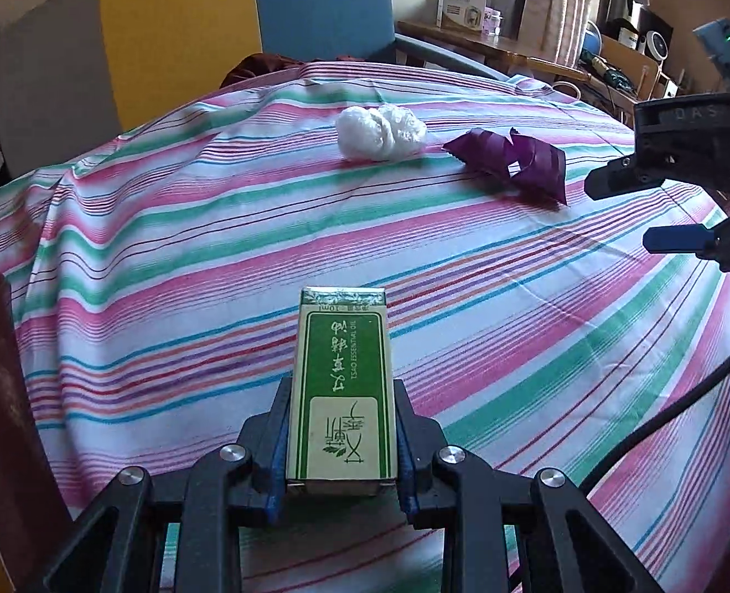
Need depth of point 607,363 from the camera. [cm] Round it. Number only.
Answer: 15
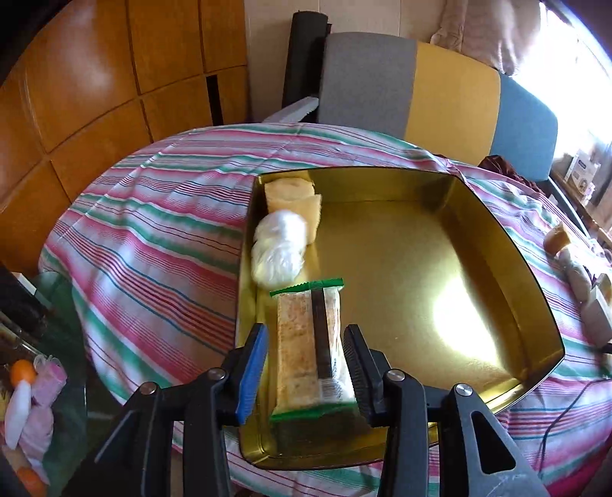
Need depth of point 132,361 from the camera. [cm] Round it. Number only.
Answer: 16
